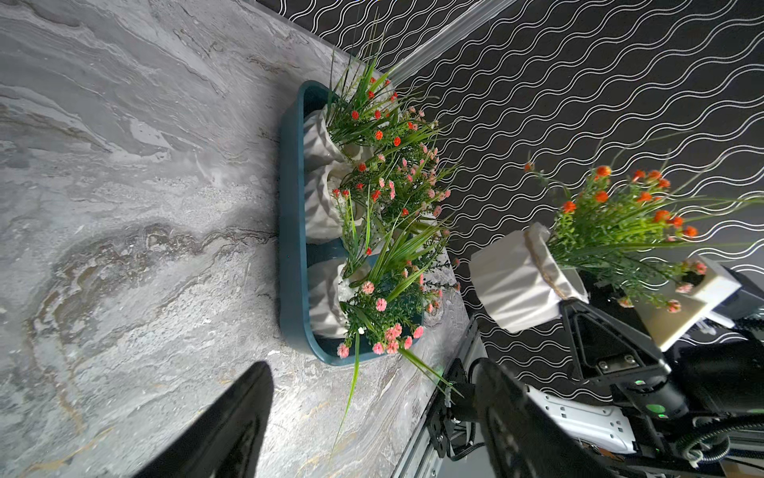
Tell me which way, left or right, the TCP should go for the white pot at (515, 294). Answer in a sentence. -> Aligning the TCP with the white pot at (515, 294) requires a shift to the right.
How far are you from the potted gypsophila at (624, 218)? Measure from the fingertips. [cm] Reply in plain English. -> Straight-line range from the fingertips to the potted gypsophila at (624, 218): 30.0 centimeters.
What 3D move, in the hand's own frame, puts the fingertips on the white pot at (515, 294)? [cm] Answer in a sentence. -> Move the gripper 14.7 centimeters to the right, 9.8 centimeters down and 15.7 centimeters forward.
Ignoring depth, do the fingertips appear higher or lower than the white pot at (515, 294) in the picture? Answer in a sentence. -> The fingertips are lower in the picture.
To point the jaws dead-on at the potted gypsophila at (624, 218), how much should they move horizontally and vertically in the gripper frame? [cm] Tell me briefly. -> It's 24.4 centimeters to the right and 2.3 centimeters down.
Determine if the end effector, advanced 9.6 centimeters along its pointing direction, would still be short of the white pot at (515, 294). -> yes
